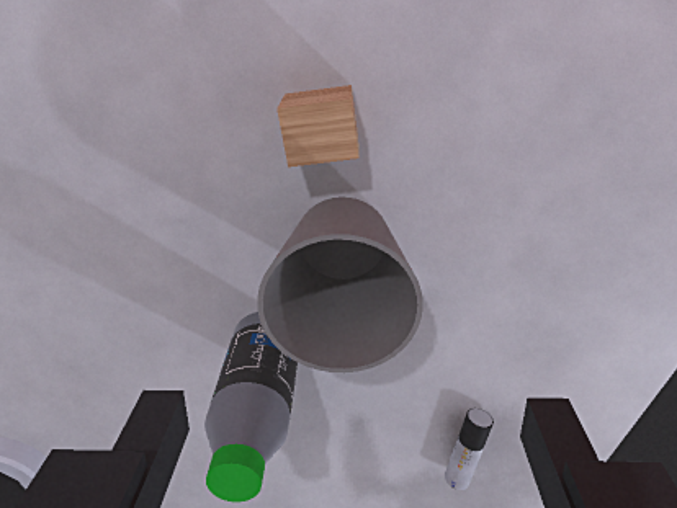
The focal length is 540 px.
**Question:** depth check: the point at <419, 412> vs the bottle at <247, 412>, which is farther
Reply in plain English.
**Answer:** It would be the point at <419, 412>.

**Question:** Is it more than 0.2 meters from the camera to the cup at <340, 291>? Answer yes or no.
**Answer:** Yes.

**Question:** What's the z-distance of the battery at <468, 448> from the camera, in meters? Reply in plain English.
**Answer:** That's 0.429 meters.

**Question:** Which of the point at <548, 387> and the block at <319, 126> is the camera farther from? Reply in plain English.
**Answer:** The point at <548, 387>, by depth.

